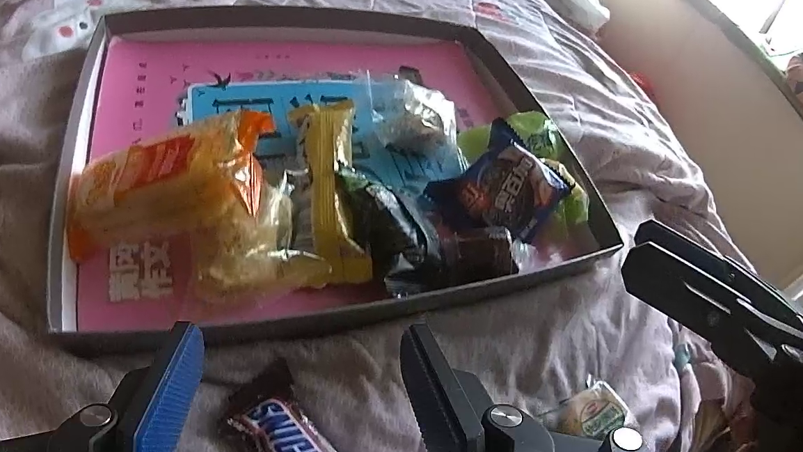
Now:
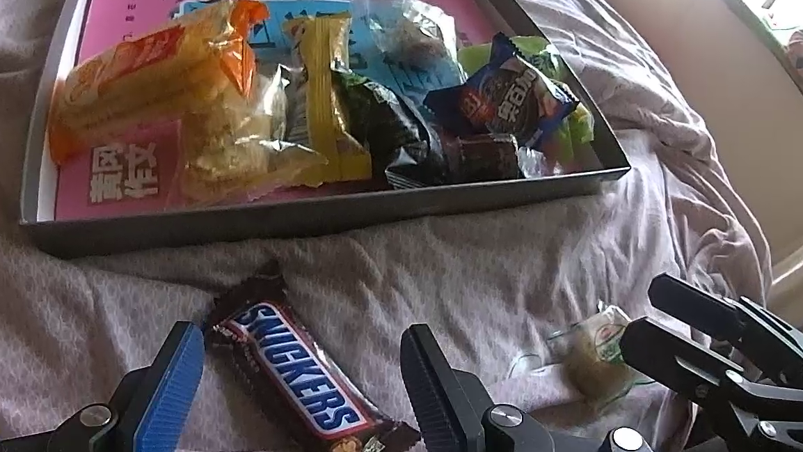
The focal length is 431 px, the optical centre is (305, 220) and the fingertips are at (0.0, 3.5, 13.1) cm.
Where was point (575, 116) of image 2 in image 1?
[571, 197]
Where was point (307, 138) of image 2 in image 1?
[312, 244]
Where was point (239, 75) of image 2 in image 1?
[246, 196]
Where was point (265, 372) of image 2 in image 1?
out of view
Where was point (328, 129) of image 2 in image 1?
[331, 236]
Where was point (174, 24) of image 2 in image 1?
[184, 130]
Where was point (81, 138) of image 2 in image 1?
[99, 240]
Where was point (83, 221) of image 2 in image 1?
[106, 333]
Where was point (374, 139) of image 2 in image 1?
[374, 242]
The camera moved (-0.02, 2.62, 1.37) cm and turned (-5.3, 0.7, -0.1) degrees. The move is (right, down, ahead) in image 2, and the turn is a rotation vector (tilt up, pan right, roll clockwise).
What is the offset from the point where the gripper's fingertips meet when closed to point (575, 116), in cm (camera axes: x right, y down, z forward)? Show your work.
Same point in image 1: (571, 197)
Lens distortion: too large to triangulate
Estimated depth ≈ 20.9 cm
Right of the camera ≈ 15.7 cm
Down from the camera ≈ -6.1 cm
From the fingertips = (right, down, depth) - fingertips = (15.7, -6.1, 20.9) - (0.0, 3.5, 13.1) = (15.7, -9.6, 7.8) cm
Would closing now pinch that exact spot? no
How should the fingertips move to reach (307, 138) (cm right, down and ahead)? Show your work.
Same point in image 1: (312, 244)
Lens distortion: small
Without the rotation = (312, 244) rotated by (5.3, -0.7, 0.1) degrees = (307, 204)
Disparity in y = 204 - 138 = 66 px
Pixels from centre = 204 - 220 = -16 px
Depth = (focal length * move down - pixels from centre * move ahead) / disparity = (431 * 2.62 - (-16) * 1.37) / 66 = (1129.22 - (-21.92)) / 66 = 1151.14 / 66 = 17.4 cm
Right of the camera = (x - centre x) * depth / focal length = (307 - 305) * 17.4 / 431 = 0.1 cm
Down from the camera = (y - centre y) * depth / focal length = (138 - 220) * 17.4 / 431 = -3.3 cm
From the fingertips = (right, down, depth) - fingertips = (0.1, -3.3, 17.4) - (0.0, 3.5, 13.1) = (0.1, -6.8, 4.3) cm
Would closing now pinch that exact spot? no
